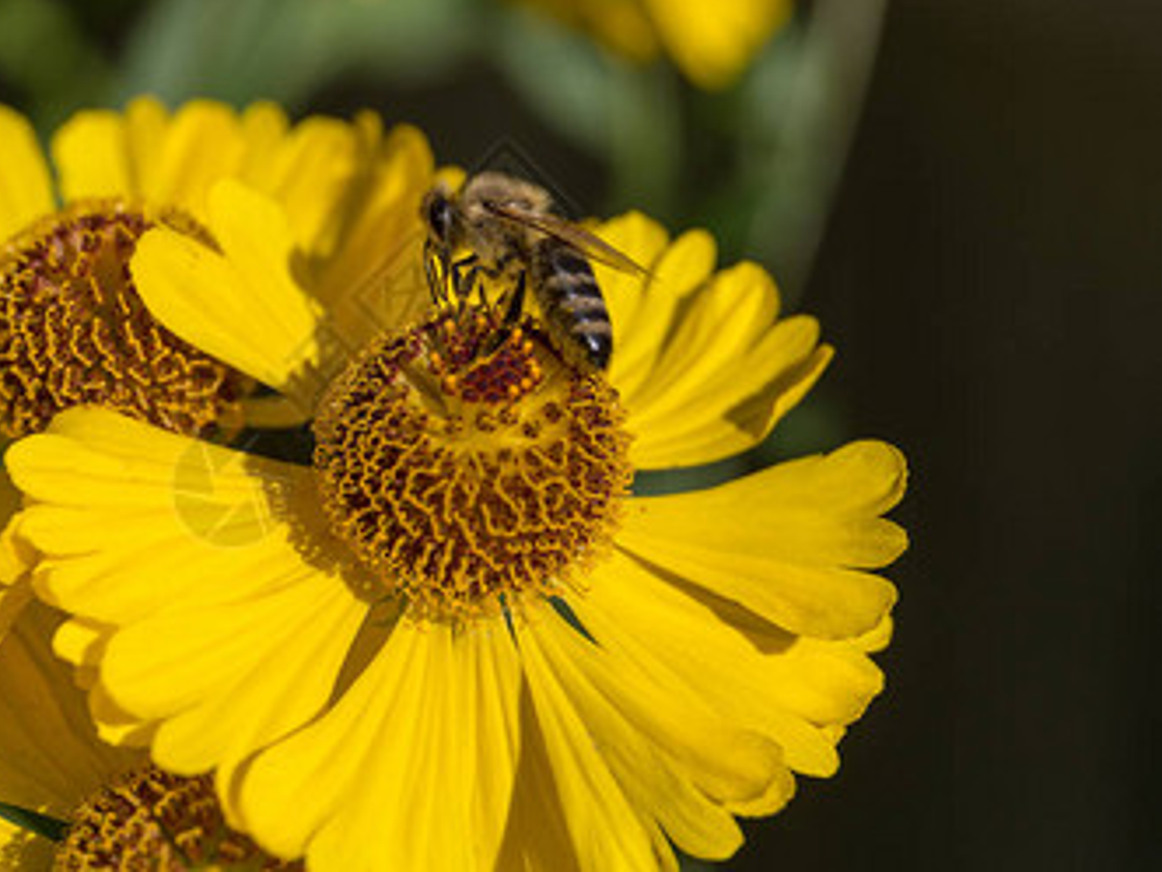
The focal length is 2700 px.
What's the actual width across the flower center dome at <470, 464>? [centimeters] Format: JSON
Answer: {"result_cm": 1.7}
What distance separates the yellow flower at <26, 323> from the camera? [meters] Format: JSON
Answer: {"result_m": 0.150}
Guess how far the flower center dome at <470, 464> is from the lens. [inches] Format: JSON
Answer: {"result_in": 5.8}
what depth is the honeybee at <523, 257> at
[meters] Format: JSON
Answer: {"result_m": 0.155}
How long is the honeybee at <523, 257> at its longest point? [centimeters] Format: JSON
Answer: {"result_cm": 1.3}
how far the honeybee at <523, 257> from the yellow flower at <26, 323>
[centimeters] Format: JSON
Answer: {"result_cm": 2.9}
